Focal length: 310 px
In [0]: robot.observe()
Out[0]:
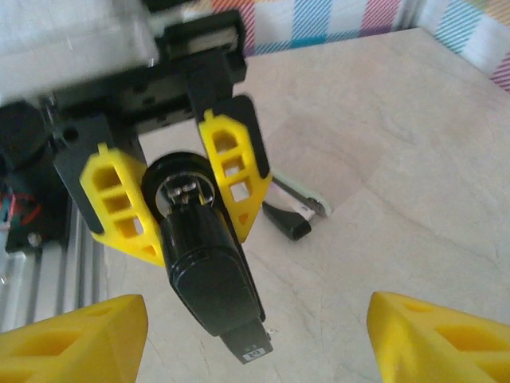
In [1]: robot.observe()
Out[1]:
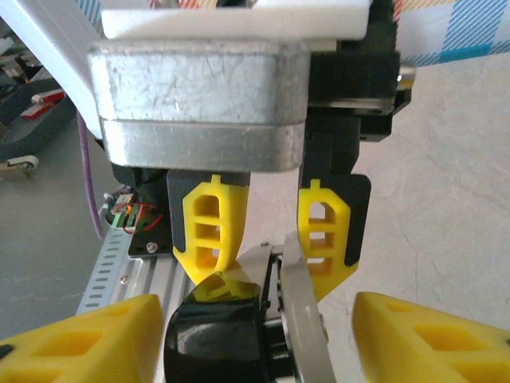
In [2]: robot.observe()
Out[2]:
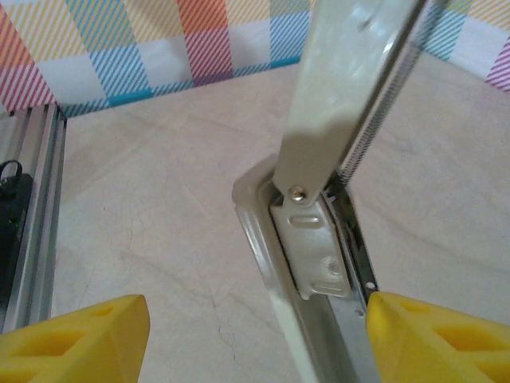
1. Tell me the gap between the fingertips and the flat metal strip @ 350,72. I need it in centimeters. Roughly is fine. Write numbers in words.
Seven centimetres
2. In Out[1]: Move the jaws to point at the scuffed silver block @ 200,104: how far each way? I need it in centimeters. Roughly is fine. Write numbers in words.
Left one centimetre; up six centimetres
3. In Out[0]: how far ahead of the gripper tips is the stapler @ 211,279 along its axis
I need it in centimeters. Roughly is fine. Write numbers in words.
Two centimetres
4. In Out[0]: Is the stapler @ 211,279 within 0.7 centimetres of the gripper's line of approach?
No
